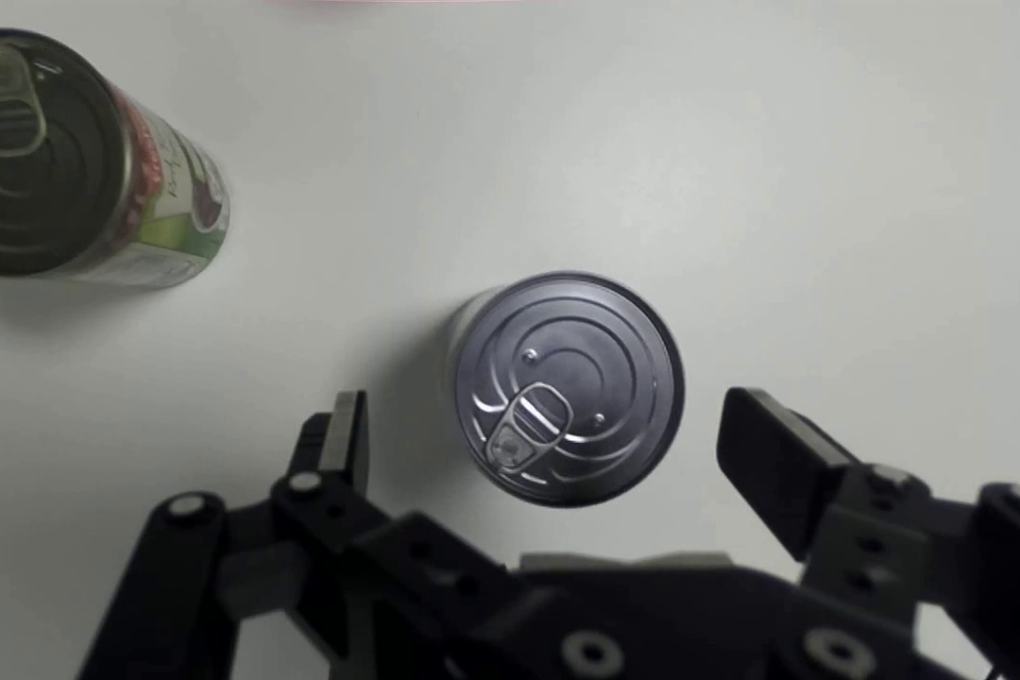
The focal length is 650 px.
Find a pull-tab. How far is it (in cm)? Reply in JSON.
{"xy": [10, 124], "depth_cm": 19.6}
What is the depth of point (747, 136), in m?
0.30
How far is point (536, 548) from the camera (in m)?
0.31
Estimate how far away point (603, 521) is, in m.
0.31
